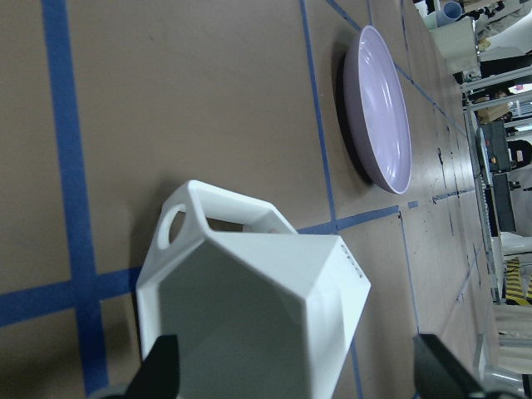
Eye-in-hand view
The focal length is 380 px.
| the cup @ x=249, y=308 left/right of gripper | left |
